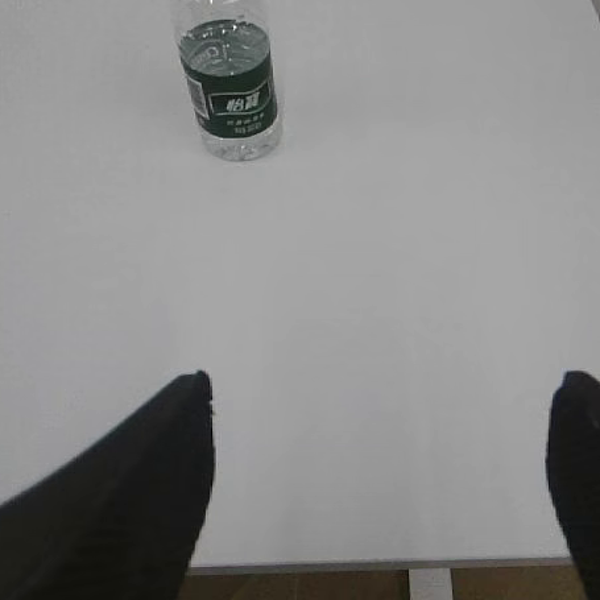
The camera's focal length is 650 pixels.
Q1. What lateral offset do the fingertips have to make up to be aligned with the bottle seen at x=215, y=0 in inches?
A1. Left by 3.6 inches.

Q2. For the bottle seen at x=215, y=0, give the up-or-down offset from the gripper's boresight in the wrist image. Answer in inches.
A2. Up by 2.1 inches.

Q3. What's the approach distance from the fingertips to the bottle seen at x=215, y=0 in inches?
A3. Around 12.9 inches.

